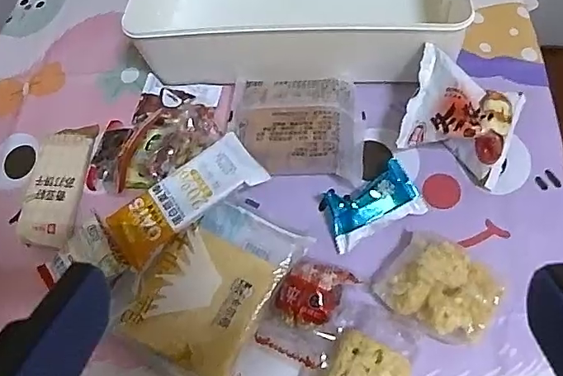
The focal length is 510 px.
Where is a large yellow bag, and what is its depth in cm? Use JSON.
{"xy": [192, 295], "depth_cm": 34.7}
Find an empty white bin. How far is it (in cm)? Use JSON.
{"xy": [283, 47], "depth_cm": 43.4}
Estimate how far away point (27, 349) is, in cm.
7.5
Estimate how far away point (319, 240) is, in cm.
39.9
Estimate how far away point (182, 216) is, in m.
0.36
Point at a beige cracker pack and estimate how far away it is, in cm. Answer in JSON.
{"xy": [52, 183], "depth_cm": 42.9}
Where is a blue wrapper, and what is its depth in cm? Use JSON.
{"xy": [370, 200], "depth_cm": 38.8}
